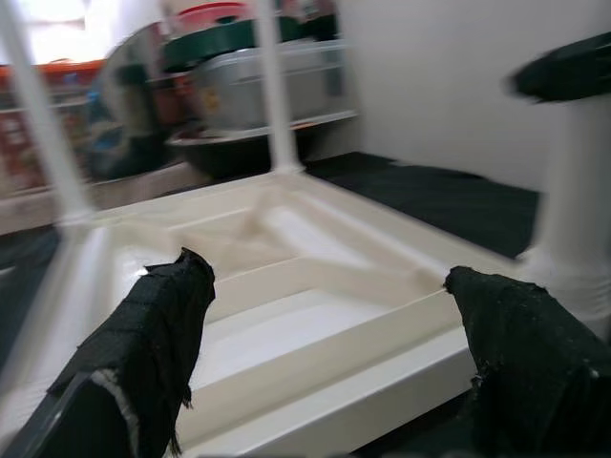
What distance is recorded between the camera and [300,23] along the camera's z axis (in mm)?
870

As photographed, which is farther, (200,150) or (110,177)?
(110,177)

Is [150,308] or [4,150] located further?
[4,150]

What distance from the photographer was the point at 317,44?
779mm

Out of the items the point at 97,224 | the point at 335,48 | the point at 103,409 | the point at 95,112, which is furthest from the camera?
the point at 95,112

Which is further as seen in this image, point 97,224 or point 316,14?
point 316,14

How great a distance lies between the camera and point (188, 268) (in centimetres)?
8.9

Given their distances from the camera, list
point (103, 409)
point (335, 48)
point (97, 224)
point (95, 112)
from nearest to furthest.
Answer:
point (103, 409)
point (97, 224)
point (335, 48)
point (95, 112)

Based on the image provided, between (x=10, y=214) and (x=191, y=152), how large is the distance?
46.5 cm

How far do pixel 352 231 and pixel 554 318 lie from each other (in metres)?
0.35

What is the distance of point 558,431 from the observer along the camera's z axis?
6.4cm

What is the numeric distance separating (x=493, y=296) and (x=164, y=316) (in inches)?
2.62

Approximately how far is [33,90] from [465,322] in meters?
0.54

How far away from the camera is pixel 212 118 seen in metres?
0.86

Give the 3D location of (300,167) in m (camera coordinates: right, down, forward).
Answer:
(-0.017, -0.101, 0.642)

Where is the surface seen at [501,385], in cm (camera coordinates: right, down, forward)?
(3.8, 3.2, 7.9)

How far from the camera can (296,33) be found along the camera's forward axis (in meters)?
0.81

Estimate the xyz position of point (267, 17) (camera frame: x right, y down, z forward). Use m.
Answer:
(-0.062, -0.307, 0.565)

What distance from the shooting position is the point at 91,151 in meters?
0.94

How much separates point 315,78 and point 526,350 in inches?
31.37

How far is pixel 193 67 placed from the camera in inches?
32.06

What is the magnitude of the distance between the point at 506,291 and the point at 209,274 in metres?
0.07

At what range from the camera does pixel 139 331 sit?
0.212ft
